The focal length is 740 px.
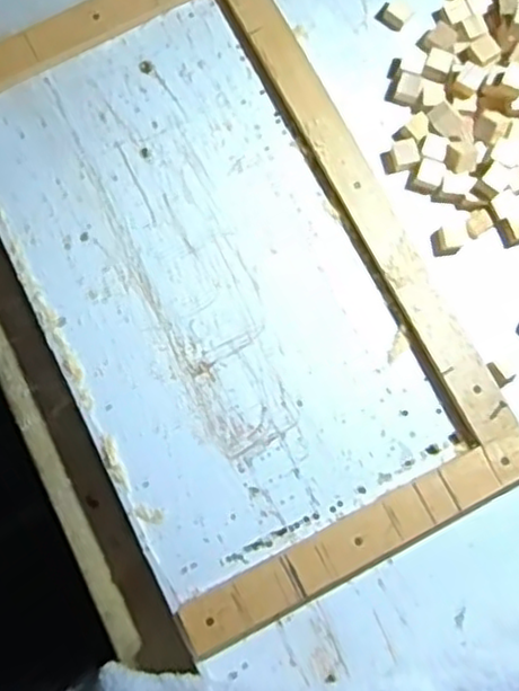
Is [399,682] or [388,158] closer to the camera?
[399,682]

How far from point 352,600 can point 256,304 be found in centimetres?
12.4

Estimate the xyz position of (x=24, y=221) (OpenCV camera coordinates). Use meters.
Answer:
(-0.104, -0.055, 0.323)

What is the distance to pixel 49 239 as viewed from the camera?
0.321m

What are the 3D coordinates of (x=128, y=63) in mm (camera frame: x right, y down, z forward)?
(-61, -129, 329)

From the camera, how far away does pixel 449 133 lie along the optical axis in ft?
1.027

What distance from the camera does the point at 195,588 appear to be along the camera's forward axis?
0.311m

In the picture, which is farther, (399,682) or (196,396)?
(196,396)

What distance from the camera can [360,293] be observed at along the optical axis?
1.046 ft

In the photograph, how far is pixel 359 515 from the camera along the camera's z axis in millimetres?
308

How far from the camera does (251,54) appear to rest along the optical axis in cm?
32.8

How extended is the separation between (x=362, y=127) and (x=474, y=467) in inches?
5.99

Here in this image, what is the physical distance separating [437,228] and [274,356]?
90 mm

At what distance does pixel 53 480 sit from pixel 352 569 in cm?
13.3

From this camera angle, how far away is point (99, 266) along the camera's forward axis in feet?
1.053

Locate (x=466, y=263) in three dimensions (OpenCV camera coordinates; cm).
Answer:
(8.9, -3.6, 32.0)

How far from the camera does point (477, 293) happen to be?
319 mm

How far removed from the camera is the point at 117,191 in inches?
12.76

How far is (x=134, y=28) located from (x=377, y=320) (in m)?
0.174
